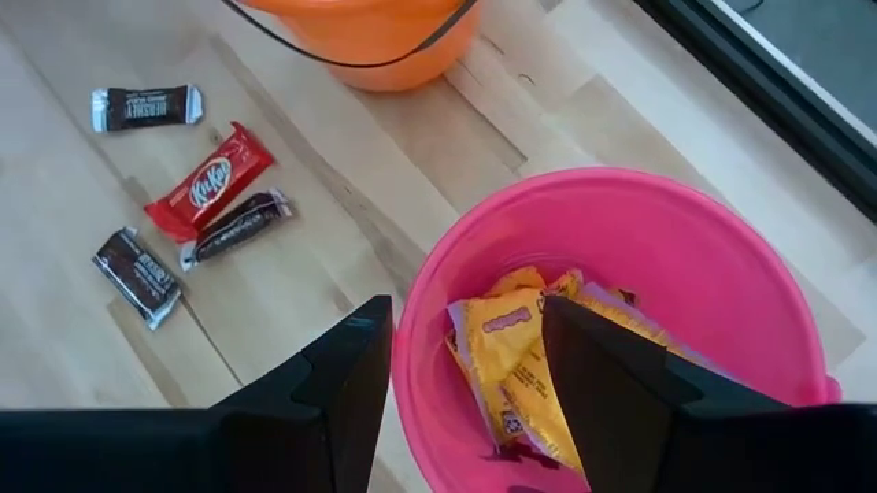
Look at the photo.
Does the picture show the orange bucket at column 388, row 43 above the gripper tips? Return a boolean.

True.

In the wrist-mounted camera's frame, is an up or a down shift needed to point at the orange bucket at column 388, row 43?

Up.

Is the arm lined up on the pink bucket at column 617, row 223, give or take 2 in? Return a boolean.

False

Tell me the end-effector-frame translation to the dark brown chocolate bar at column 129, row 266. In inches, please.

Left 8.3 in, down 2.3 in and forward 6.7 in.

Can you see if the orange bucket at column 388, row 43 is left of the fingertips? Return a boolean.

True

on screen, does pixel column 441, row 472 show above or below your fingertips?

Below.

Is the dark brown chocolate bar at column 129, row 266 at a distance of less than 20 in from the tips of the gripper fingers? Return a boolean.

True

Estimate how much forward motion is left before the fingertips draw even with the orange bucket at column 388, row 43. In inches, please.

~4.9 in.

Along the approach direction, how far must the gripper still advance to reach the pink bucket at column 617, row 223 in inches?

~3.5 in.

